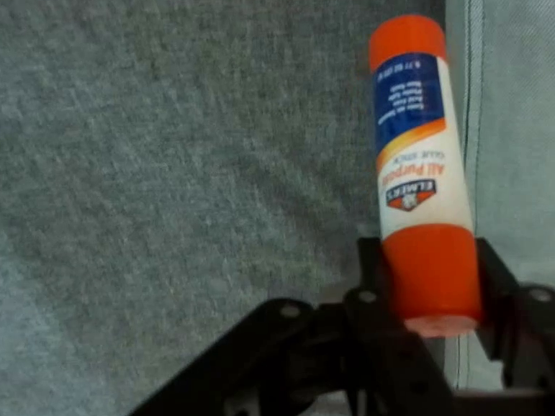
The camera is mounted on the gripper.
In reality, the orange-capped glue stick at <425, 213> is 26 millimetres wide.
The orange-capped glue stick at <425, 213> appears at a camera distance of 151 millimetres.
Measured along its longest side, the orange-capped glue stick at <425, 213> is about 106 millimetres.
